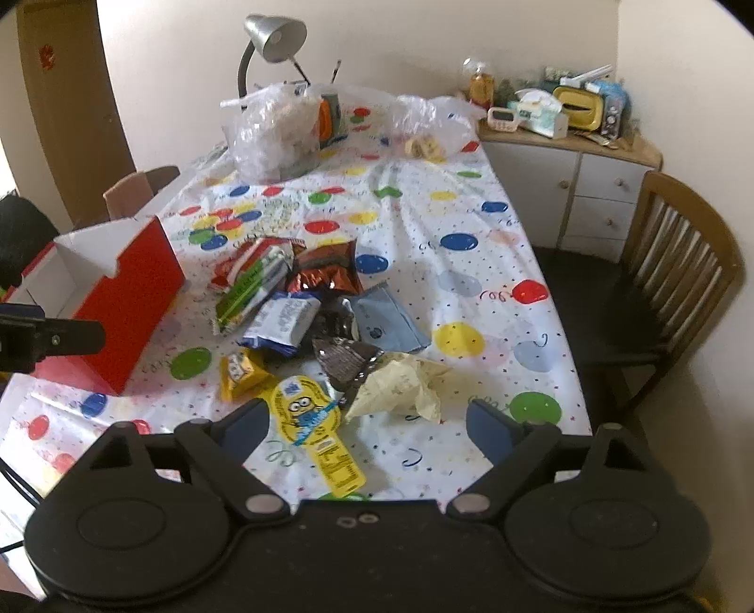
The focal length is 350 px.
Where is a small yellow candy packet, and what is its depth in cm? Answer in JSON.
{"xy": [307, 418], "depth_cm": 28.2}
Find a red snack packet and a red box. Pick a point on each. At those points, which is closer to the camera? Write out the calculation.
Red snack packet: pixel (328, 267), depth ≈ 35.3 cm
Red box: pixel (116, 273), depth ≈ 31.6 cm
Comparison: 31.6 < 35.3
Closer: red box
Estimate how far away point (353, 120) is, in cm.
88.4
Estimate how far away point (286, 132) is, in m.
0.595
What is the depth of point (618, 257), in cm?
92.4
